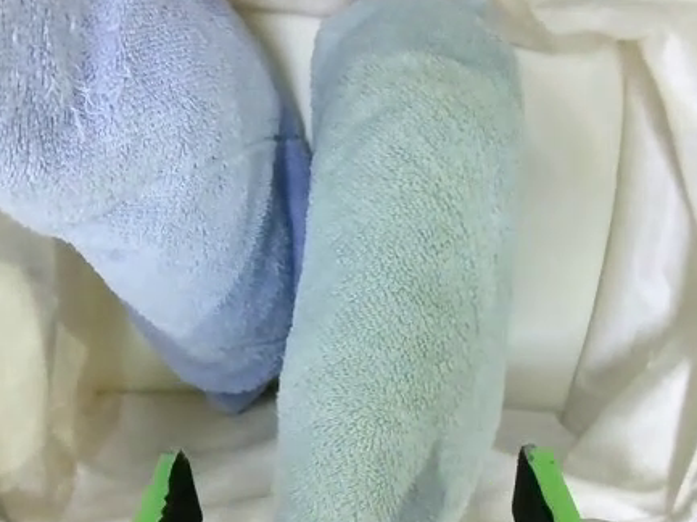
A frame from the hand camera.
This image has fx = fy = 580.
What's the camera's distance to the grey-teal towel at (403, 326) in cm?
Around 15.1 centimetres.
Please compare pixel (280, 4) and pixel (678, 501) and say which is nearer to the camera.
Pixel (678, 501) is closer.
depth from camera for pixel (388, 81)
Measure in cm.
Maybe 17.7 centimetres.
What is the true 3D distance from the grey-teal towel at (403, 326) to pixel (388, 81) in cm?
Best guess: 7.8 centimetres.
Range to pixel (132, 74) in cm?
About 13.0 centimetres.
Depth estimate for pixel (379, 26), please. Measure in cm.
It's 18.9 centimetres away.
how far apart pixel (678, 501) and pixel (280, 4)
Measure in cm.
The distance is about 26.4 centimetres.
